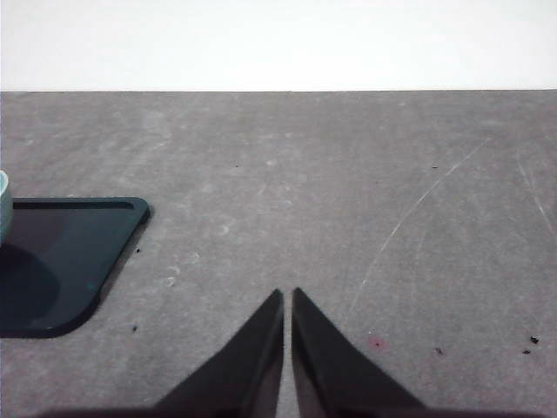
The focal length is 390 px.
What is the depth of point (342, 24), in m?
0.627
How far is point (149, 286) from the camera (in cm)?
29.6
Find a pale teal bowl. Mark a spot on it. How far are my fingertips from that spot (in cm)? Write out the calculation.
Where the fingertips would meet: pixel (288, 302), depth ≈ 12.3 cm
Pale teal bowl: pixel (6, 206), depth ≈ 30.3 cm
Forward = object depth − fingertip depth = 30.3 − 12.3 = 18.0 cm
Right of the fingertips ≈ -21.6 cm
Down from the fingertips ≈ -3.0 cm
Distance = √(forward² + right² + down²) = √(18.0² + (-21.6)² + (-3.0)²) = 28.3 cm
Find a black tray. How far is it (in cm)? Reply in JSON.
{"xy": [61, 250], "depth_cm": 32.8}
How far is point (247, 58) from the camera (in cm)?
66.2
